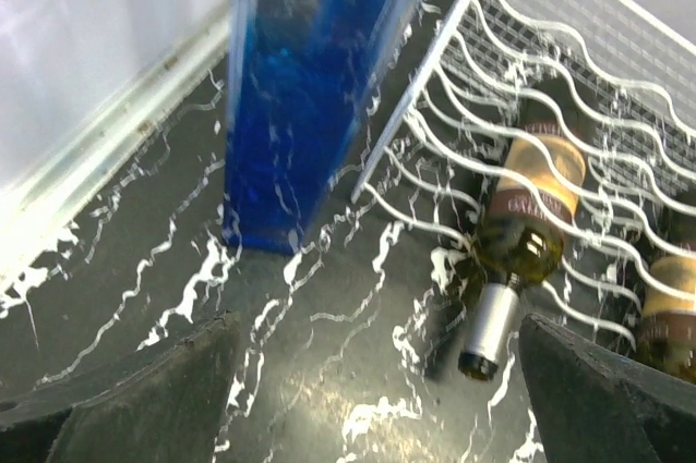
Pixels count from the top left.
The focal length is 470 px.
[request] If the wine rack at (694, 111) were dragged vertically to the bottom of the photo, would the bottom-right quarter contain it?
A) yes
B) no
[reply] A
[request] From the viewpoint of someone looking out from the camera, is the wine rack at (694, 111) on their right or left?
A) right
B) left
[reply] A
